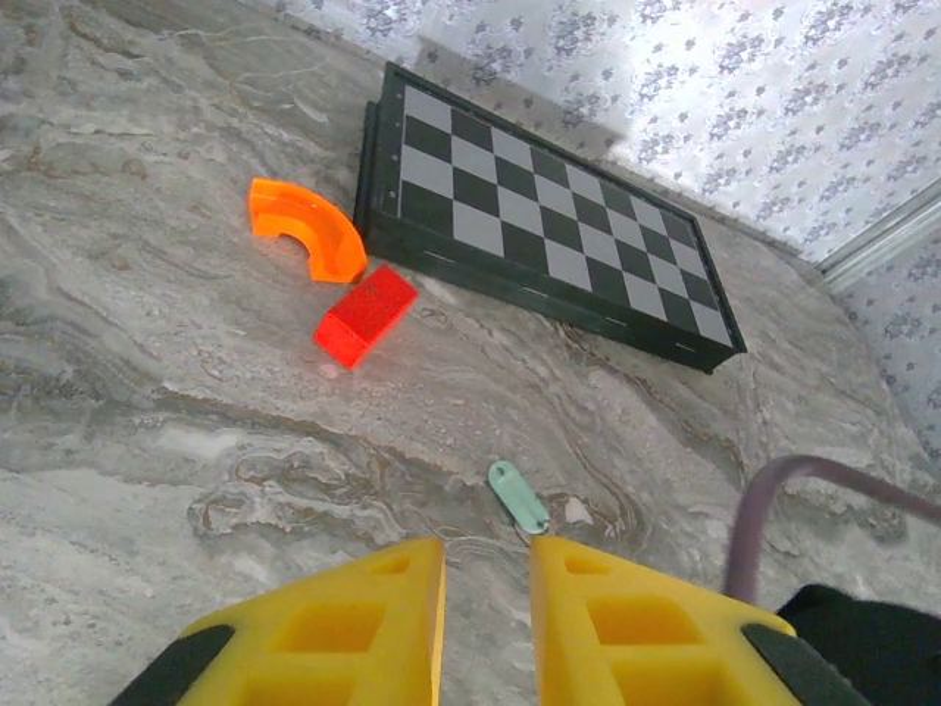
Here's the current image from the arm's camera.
Depth-wise, along the approach, the red block near (363, 315) lies in front of the fingers by 23.6 cm.
Lining my fingers up with the red block near (363, 315) takes a sideways move of 6.9 cm left.
